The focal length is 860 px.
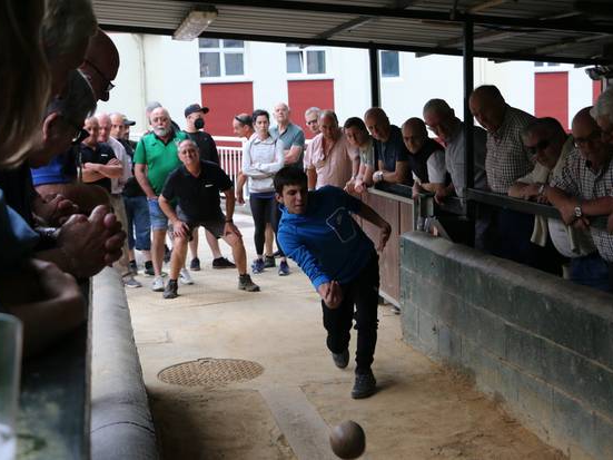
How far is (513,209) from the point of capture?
621 cm

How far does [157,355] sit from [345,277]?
2036 mm

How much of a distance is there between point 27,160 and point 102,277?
3.81 meters

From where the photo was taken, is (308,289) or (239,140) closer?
(308,289)

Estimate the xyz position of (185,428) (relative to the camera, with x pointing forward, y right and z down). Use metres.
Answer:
(5.73, -0.81, 1.32)

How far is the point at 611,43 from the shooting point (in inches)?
326

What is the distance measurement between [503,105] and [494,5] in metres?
0.76

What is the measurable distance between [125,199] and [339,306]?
5326 millimetres

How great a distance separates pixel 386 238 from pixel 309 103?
20013 millimetres

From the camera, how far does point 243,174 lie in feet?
39.6

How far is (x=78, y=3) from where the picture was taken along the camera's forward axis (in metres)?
1.97

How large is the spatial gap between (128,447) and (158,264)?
7146 millimetres

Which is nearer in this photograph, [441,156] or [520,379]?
[520,379]

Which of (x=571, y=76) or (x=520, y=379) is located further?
(x=571, y=76)

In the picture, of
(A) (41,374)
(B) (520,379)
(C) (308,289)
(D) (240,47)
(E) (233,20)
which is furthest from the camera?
(D) (240,47)

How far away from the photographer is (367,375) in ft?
21.0

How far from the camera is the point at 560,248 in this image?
5533mm

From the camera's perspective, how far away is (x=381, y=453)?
5.18 meters

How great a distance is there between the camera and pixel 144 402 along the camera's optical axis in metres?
4.26

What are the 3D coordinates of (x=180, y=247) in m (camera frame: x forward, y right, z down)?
(10.02, -1.46, 0.21)

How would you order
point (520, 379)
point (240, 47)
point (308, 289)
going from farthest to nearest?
point (240, 47), point (308, 289), point (520, 379)

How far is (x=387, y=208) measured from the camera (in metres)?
8.86

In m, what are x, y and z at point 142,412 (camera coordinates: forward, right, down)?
(4.07, -0.77, 0.86)
